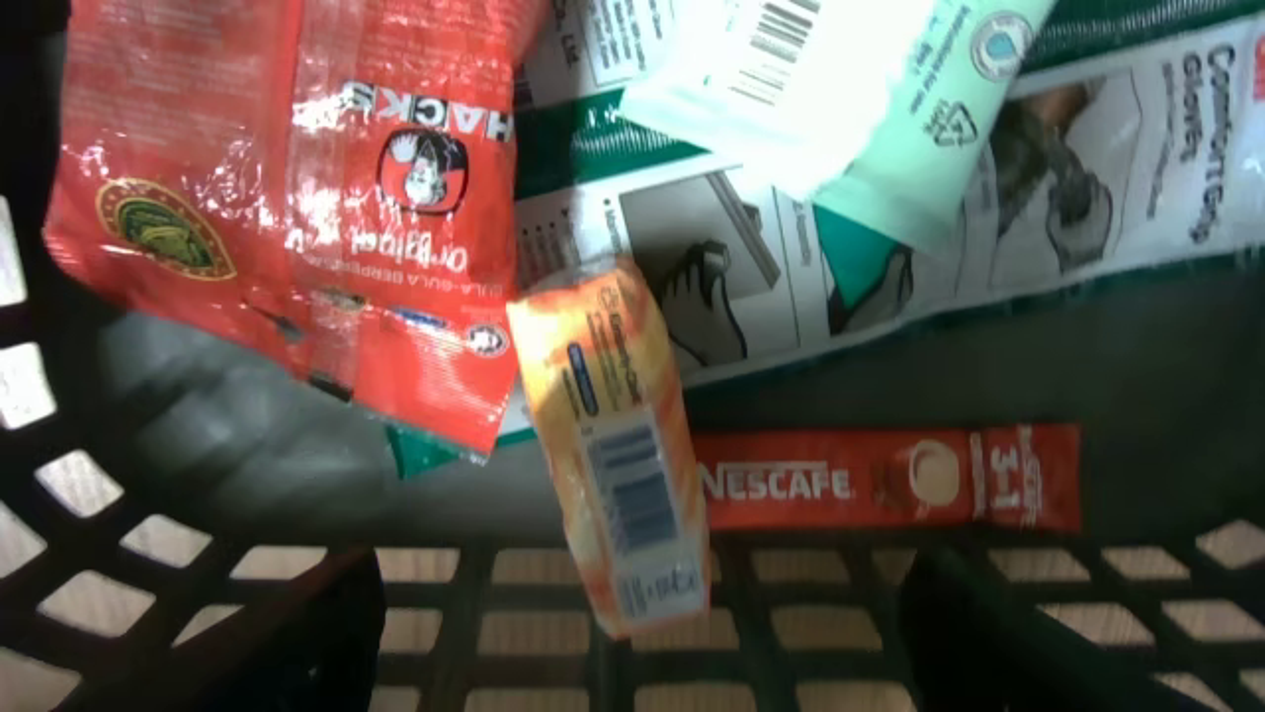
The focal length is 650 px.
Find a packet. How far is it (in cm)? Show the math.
Pixel: (590, 335)
Edge pixels: (550, 466), (687, 426)
Span in pixels = sqrt((687 - 550)^2 + (466 - 426)^2) = 143 px
Real span: about 2.6 cm
Distance from the camera = focal length * real span / span in pixels = 650 * 2.6 / 143 = 11.8 cm
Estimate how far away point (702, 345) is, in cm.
16.2
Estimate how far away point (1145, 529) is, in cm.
19.6
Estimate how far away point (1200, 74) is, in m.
0.156
